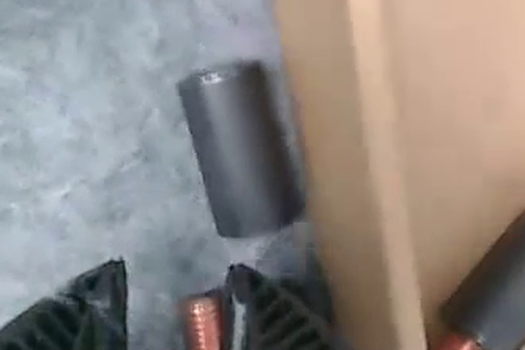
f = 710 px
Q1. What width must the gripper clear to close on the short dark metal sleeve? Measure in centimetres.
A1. About 2.1 centimetres, judging by the image.

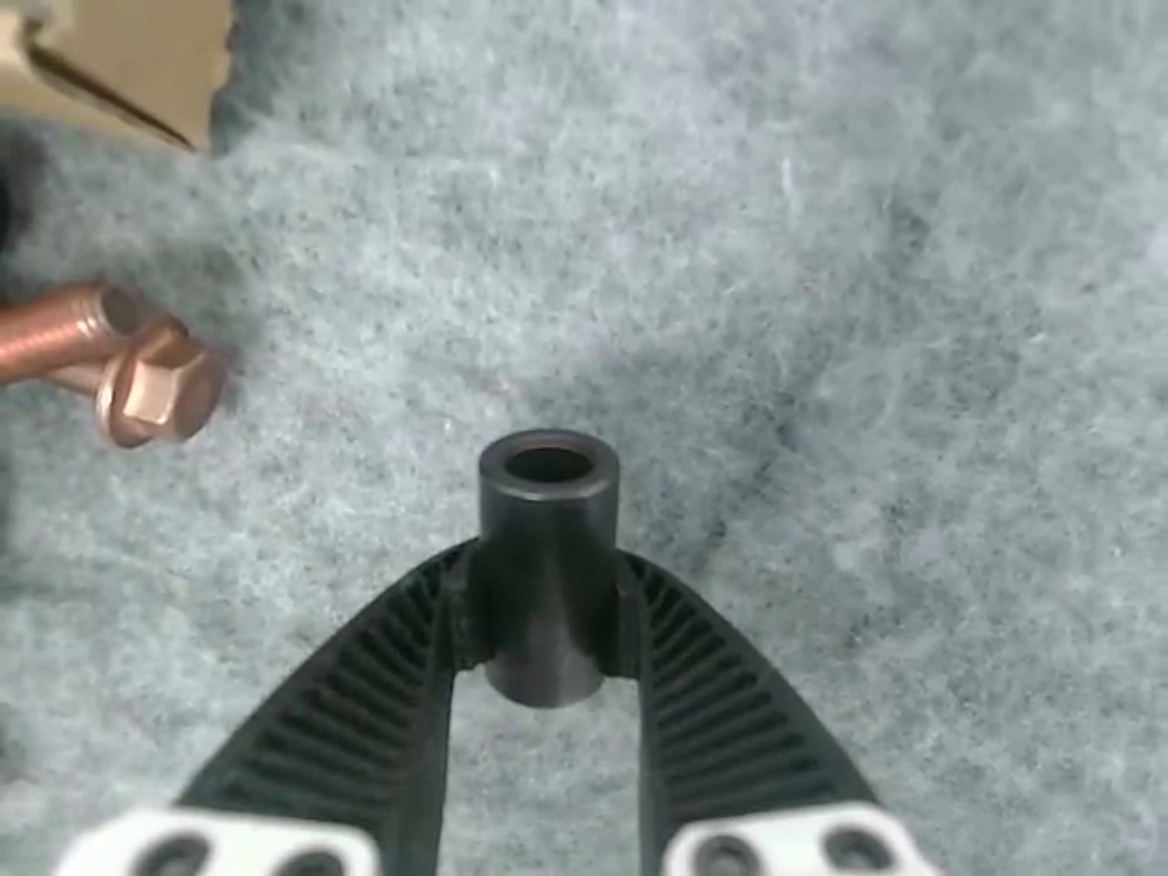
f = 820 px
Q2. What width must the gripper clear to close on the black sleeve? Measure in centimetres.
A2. About 2.0 centimetres, judging by the image.

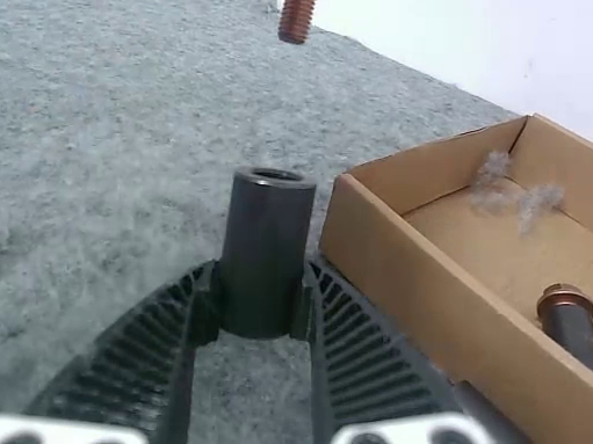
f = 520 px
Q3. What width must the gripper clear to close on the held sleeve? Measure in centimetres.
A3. About 1.9 centimetres, judging by the image.

